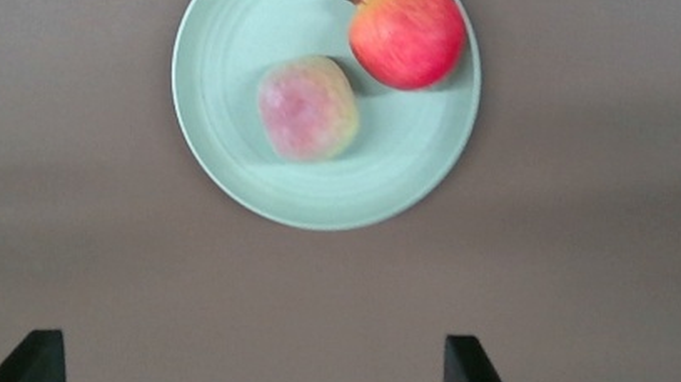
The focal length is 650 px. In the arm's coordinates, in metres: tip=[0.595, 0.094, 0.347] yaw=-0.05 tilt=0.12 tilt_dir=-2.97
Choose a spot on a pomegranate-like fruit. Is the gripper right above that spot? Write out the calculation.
Pomegranate-like fruit: at (408, 27)
Where the gripper would land: (331, 142)
Gap right in the image ≈ 0.051 m
Gap up in the image ≈ 0.078 m
Image right, in the arm's axes = (cos(yaw), sin(yaw)) = (cos(-0.05), sin(-0.05)) = (0.999, -0.050)
Image up, in the arm's axes = (-sin(yaw), cos(yaw)) = (0.050, 0.999)
Move = gap right × image right + gap up × image up = 0.051 × (0.999, -0.050) + 0.078 × (0.050, 0.999) = (0.055, 0.075) m
Goal = tip + move = (0.595, 0.094) + (0.055, 0.075) = (0.650, 0.169) m
Distance to move = √(0.055² + 0.075²) = 0.093 m
Lined up (within 0.02 m)? 0.093 ≥ 0.02, so no
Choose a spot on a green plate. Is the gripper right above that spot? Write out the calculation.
Green plate: at (271, 7)
Where the gripper would land: (331, 142)
Gap right in the image ≈ -0.049 m
Gap up in the image ≈ 0.094 m
Image right, in the arm's axes = (cos(yaw), sin(yaw)) = (cos(-0.05), sin(-0.05)) = (0.999, -0.050)
Image up, in the arm's axes = (-sin(yaw), cos(yaw)) = (0.050, 0.999)
Move = gap right × image right + gap up × image up = -0.049 × (0.999, -0.050) + 0.094 × (0.050, 0.999) = (-0.044, 0.096) m
Goal = tip + move = (0.595, 0.094) + (-0.044, 0.096) = (0.551, 0.190) m
Distance to move = √((-0.044)² + 0.096²) = 0.106 m
Lined up (within 0.02 m)? 0.106 ≥ 0.02, so no
